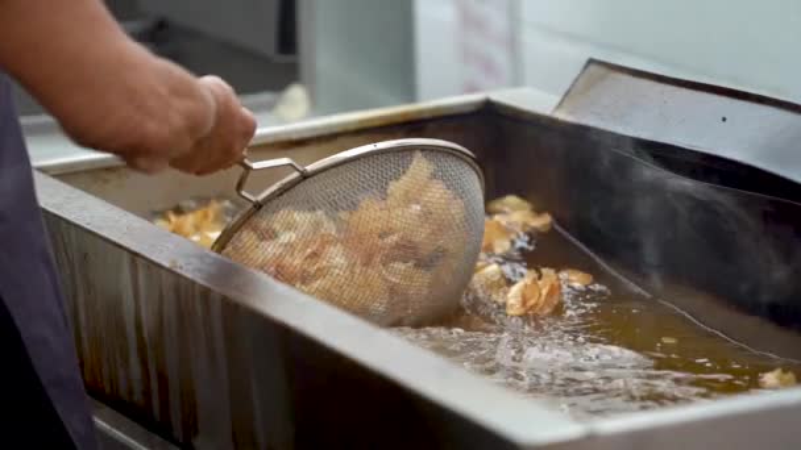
Next: depth of the surface at (550, 153) minus depth of the surface at (402, 253). (Unit: m)
Answer: 0.32 metres
Give the depth of the wire mesh strainer relative to the camera. (Unit: m)
Answer: 1.97 metres
From where this photo was taken, how far away is the surface at (639, 262)? (Unit: m)
Answer: 2.17 metres
depth from camera for the surface at (618, 187)
(Unit: m)
Answer: 2.19 metres
How far would I have to move to get from the surface at (639, 262) to the wire mesh strainer located at (369, 228) in a straight line? (Unit: m)
Answer: 0.35 metres
